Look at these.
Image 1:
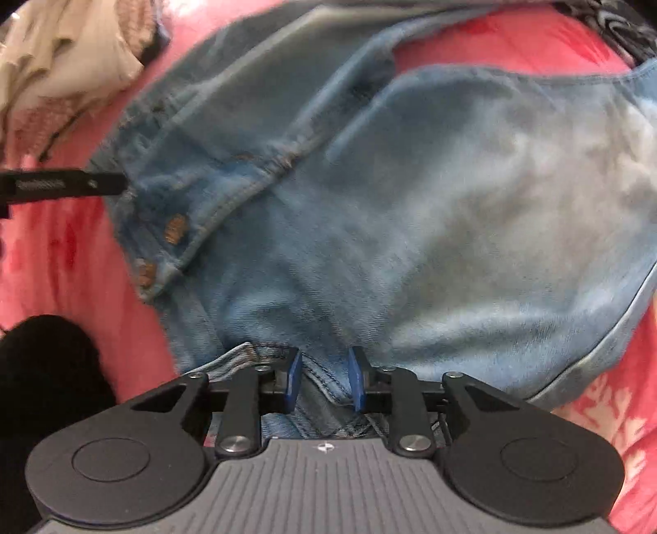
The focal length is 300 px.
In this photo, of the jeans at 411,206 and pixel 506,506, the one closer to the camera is pixel 506,506.
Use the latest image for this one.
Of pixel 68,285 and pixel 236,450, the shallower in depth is pixel 236,450.
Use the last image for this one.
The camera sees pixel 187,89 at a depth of 210mm.
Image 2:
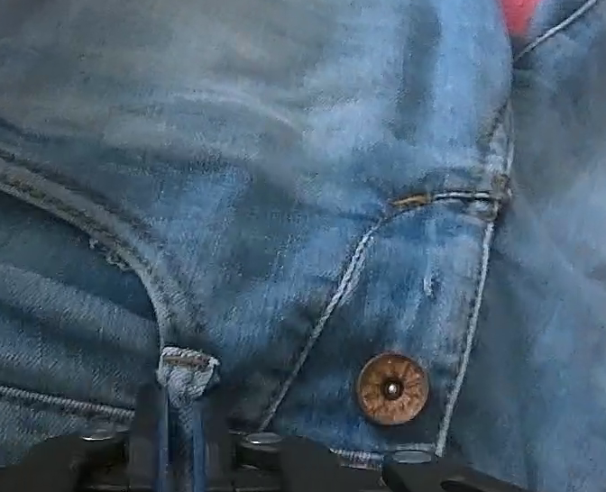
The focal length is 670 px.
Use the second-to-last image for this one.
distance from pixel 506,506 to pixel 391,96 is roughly 211mm
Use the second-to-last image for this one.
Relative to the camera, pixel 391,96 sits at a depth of 172mm.
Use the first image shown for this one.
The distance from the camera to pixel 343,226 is 179mm.
